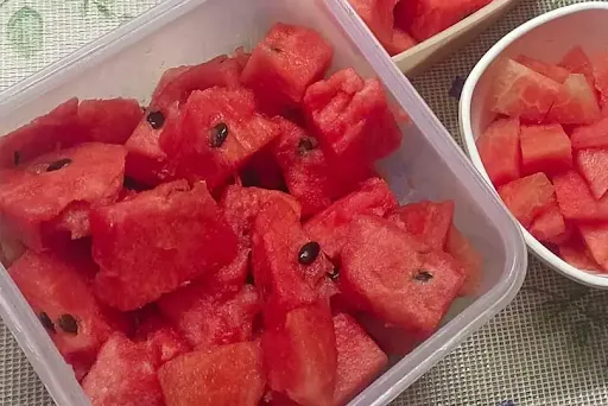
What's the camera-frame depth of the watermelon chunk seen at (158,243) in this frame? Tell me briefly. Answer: That's 49.0cm.
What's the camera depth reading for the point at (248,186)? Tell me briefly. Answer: 53.6cm from the camera.
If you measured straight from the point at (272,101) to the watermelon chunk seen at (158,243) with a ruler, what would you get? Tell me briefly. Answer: ~9.2cm
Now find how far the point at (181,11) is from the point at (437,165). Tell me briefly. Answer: Estimated: 12.8cm.
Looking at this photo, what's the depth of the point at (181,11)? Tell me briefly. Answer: That's 55.0cm.
